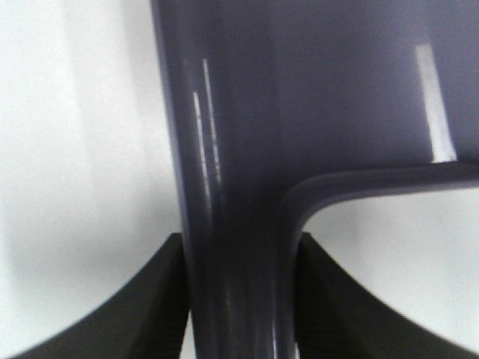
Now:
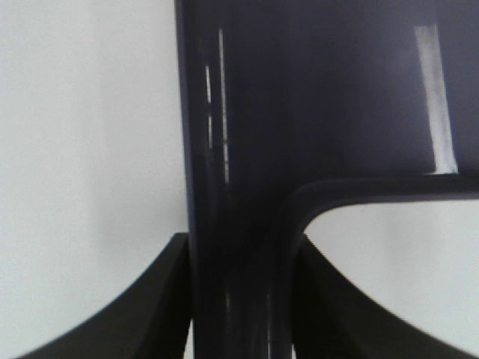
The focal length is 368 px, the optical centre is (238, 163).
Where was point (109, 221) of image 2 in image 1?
[30, 250]
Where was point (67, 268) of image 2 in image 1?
out of view
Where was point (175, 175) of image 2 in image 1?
[130, 179]
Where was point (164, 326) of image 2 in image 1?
on the gripper
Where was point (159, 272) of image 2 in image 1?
on the gripper
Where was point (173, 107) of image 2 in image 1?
[120, 68]
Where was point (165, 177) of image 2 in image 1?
[113, 182]
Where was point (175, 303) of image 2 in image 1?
on the gripper
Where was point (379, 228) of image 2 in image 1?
[447, 253]
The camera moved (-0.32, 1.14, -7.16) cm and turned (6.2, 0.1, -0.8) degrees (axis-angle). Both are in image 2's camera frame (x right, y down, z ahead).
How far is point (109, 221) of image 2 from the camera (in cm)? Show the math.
Match in image 1: (30, 250)
Lens distortion: small
Corrected for the turn = (30, 250) rotated by (-6.2, -0.1, 0.8) degrees = (21, 290)
Parallax in x = 21 - 109 = -88 px
Pixels from centre = 21 - 238 = -217 px
Depth = (focal length × move right - pixels from centre × move ahead) / parallax = (368 × (-0.32) - (-217) × (-7.16)) / (-88) = (-117.76 - 1553.72) / (-88) = -1671.48 / (-88) = 19.0 cm
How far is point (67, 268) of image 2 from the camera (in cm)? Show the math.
Match in image 1: out of view, so can't triangulate
Depth ≈ 19.2 cm
